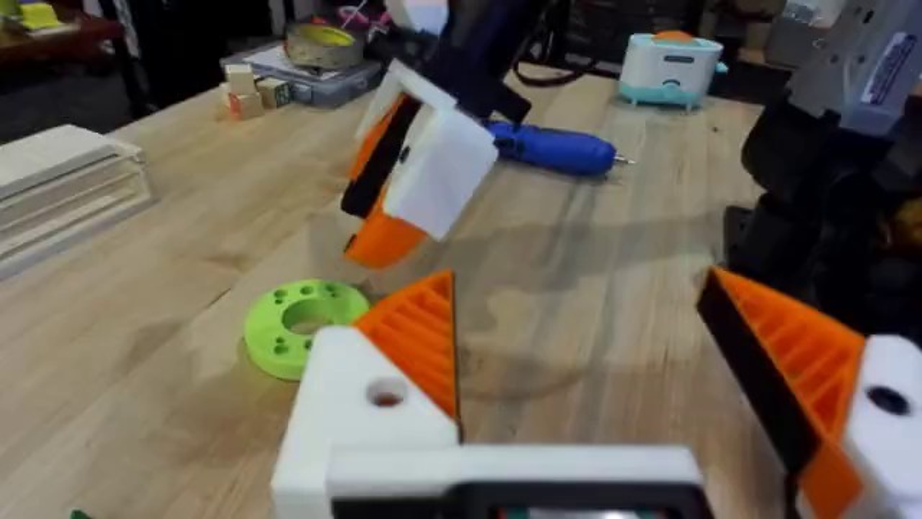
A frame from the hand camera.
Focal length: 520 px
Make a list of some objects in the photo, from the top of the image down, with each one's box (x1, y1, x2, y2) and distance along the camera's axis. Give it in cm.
tape roll: [285, 23, 364, 69]; 71.4 cm
white toy toaster: [619, 30, 728, 110]; 75.4 cm
small wooden block: [225, 63, 256, 95]; 64.9 cm
small wooden block: [256, 78, 292, 110]; 69.7 cm
small wooden block: [228, 92, 265, 120]; 66.6 cm
blue electric screwdriver: [485, 121, 634, 177]; 58.5 cm
green plastic ring: [243, 280, 370, 381]; 35.0 cm

